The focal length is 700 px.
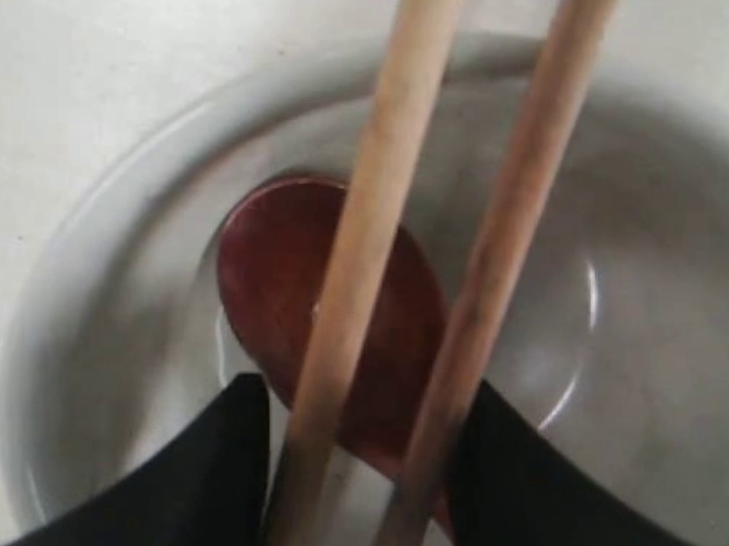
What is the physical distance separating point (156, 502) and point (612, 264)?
103 mm

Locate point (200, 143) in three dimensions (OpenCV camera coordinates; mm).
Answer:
(-23, -18, 99)

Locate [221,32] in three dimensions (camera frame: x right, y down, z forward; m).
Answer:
(-0.028, -0.047, 0.134)

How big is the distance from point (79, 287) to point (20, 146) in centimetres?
5.3

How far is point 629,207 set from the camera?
133 mm

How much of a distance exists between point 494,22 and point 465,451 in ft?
0.264

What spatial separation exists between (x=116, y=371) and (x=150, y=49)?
62mm

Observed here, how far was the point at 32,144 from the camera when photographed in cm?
14.1

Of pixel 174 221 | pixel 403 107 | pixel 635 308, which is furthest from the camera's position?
pixel 635 308

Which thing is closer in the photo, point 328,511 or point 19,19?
point 19,19

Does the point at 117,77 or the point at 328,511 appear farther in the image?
the point at 328,511

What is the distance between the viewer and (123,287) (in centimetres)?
11.8

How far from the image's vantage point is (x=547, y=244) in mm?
146

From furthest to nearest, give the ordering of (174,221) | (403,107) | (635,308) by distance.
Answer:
(635,308) → (174,221) → (403,107)

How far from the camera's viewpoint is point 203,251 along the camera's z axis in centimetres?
14.1

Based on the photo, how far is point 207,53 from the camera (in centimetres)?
13.5

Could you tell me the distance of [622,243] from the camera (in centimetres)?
14.0

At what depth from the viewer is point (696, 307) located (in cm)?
13.0

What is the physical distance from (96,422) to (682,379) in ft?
0.353

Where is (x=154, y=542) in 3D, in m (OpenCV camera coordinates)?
(-0.020, 0.025, 0.067)

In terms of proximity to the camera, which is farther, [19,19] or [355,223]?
[19,19]

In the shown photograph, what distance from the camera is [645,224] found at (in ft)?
0.437

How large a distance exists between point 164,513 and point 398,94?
0.173 ft
